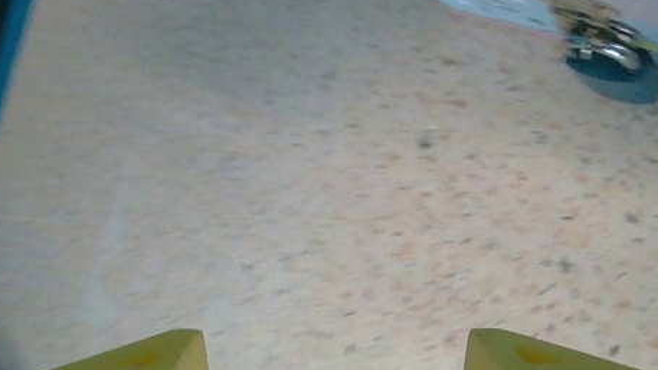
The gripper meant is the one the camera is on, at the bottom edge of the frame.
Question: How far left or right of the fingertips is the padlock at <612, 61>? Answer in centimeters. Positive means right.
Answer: 8.1

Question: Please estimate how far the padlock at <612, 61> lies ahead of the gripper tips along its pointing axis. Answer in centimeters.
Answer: 8.9

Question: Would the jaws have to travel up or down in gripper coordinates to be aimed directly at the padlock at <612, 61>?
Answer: up

